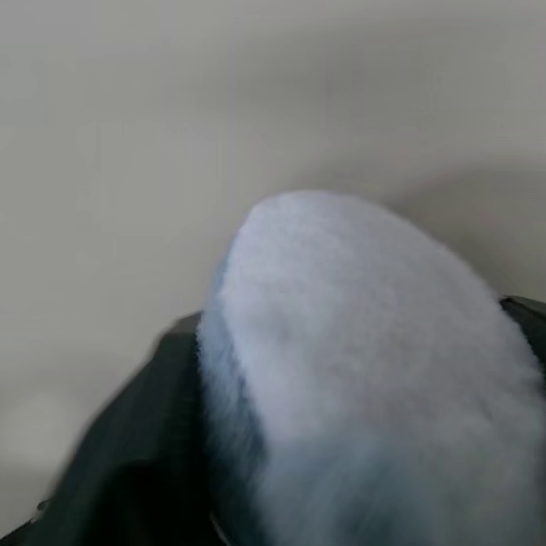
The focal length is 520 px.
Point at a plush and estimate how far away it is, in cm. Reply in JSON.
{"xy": [381, 433], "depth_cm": 6.2}
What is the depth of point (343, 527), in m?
0.06
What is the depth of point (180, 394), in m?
0.07
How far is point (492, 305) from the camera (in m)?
0.08
